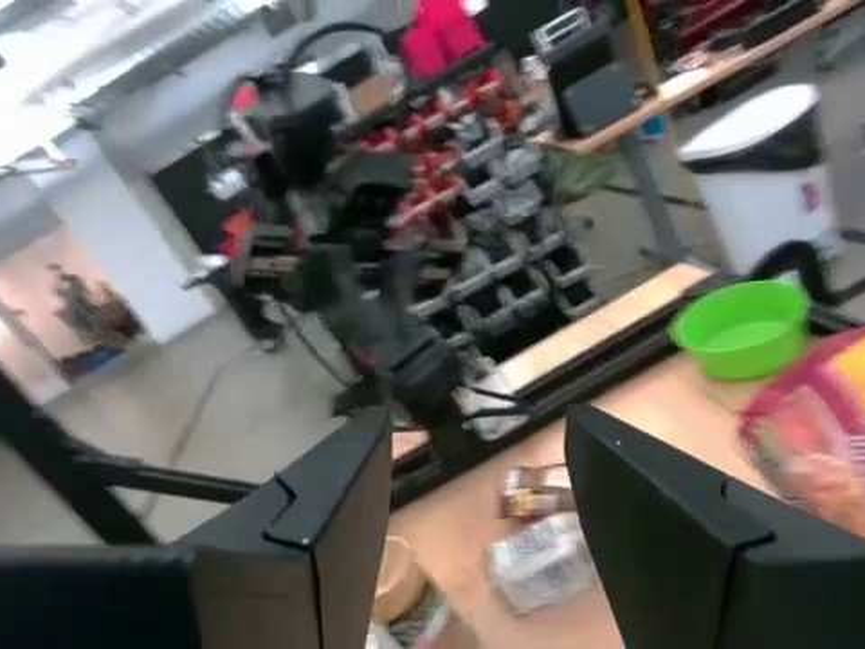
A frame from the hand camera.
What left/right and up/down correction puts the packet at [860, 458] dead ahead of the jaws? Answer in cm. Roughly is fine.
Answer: right by 24cm; down by 13cm
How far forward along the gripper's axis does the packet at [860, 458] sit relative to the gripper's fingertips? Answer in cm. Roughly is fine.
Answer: about 19cm
